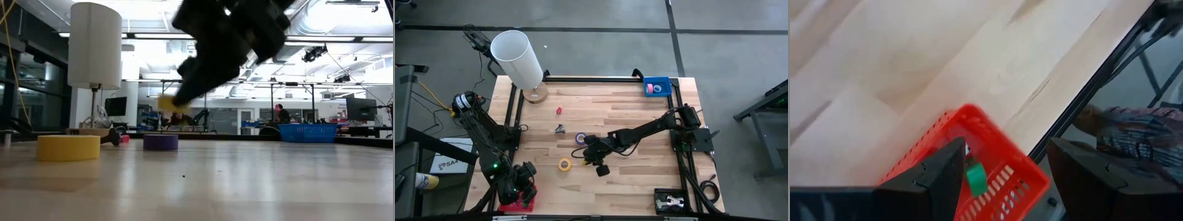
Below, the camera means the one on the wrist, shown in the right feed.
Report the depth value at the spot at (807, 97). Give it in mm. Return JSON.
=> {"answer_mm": 145}
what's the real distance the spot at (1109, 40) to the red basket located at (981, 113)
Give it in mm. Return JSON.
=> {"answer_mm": 211}
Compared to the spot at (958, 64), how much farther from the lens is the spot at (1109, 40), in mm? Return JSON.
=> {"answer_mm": 64}
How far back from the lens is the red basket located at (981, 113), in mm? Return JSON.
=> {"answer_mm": 136}
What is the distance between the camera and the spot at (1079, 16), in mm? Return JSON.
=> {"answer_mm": 219}
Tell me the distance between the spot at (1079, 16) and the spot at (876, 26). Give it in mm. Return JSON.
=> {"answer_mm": 203}
